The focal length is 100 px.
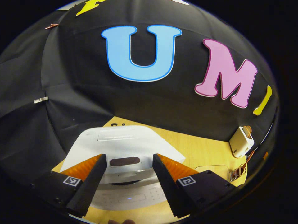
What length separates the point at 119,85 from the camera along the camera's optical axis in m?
0.467

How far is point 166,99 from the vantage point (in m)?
0.481

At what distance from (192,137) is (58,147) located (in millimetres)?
993

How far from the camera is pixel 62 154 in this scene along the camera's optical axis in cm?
48.8

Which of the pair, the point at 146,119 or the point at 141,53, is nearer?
the point at 141,53

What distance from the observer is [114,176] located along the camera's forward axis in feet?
0.421

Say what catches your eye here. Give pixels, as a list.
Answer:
- rice cooker (130, 146)
- chopstick holder (237, 174)

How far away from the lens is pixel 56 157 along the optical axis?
16.66 inches

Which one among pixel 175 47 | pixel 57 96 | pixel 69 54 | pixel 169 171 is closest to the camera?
pixel 169 171

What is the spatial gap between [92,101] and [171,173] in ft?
2.145

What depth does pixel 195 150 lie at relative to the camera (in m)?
0.518

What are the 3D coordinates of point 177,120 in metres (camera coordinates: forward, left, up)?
(0.569, -0.169, -0.055)

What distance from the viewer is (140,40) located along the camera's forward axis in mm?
308

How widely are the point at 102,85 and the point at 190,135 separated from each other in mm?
663

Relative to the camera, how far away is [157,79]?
41.3 centimetres

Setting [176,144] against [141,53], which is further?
[176,144]

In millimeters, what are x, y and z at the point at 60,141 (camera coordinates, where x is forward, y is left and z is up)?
(506, 666, -258)

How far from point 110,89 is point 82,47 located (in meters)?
0.330
